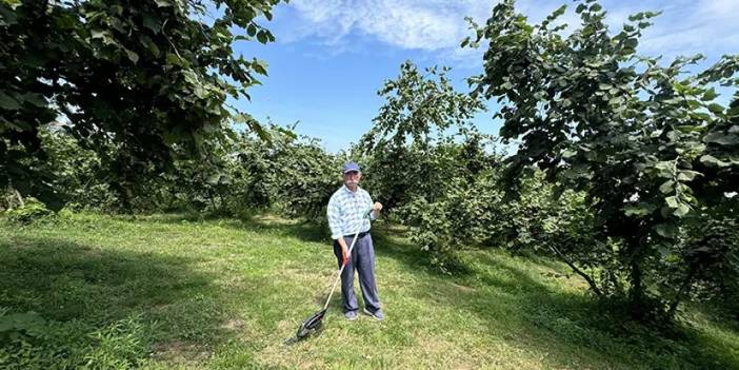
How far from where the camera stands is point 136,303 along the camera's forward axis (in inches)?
191

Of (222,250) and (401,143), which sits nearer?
(222,250)

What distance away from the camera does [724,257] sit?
4.89 meters

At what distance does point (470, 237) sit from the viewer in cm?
823

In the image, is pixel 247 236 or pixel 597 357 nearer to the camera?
pixel 597 357

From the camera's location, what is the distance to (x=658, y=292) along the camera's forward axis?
5781mm

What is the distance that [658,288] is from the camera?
18.6 ft

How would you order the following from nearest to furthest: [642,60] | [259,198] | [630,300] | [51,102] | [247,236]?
1. [51,102]
2. [642,60]
3. [630,300]
4. [247,236]
5. [259,198]

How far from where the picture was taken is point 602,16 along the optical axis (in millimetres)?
4207

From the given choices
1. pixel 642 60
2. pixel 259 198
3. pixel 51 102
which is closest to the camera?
pixel 51 102

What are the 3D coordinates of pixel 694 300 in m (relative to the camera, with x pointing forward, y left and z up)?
(5.64, -4.48, -1.60)

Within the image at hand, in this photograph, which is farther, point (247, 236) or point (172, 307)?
point (247, 236)

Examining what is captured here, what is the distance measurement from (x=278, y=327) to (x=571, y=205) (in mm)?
5183

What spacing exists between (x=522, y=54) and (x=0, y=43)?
4.56 metres

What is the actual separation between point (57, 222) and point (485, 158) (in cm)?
1209

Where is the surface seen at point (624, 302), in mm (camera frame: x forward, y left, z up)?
(5762, -3599, -1647)

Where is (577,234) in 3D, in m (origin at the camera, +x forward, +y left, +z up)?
(5.95, -3.03, -0.72)

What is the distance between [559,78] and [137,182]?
4.74m

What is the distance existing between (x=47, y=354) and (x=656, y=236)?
5.24 metres

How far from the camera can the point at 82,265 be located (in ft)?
20.4

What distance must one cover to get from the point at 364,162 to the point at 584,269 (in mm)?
6598

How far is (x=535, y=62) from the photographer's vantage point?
4.41 m

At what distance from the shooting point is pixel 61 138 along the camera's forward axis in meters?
13.4
